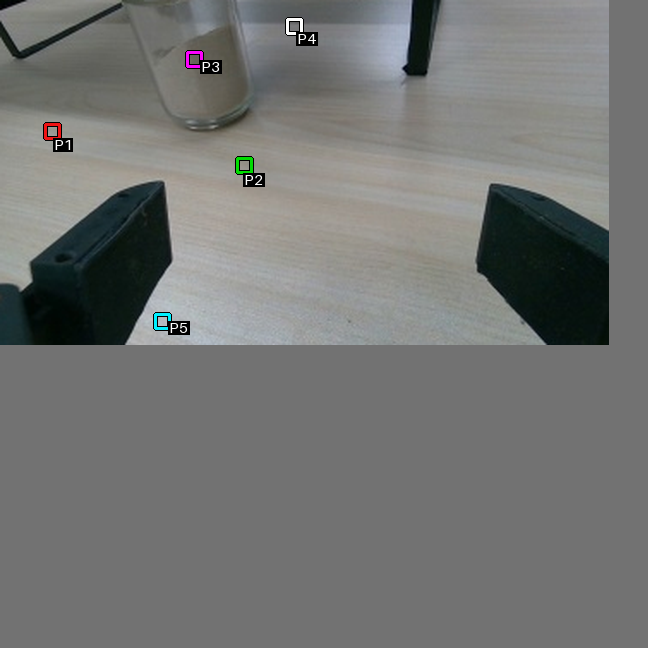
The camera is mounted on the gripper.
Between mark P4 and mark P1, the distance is 0.228 meters.
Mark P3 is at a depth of 0.209 meters.
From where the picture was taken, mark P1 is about 0.252 meters away.
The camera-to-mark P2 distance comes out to 0.206 meters.
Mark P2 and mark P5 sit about 0.092 meters from each other.
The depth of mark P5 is 0.139 meters.
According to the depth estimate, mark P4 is 0.361 meters from the camera.
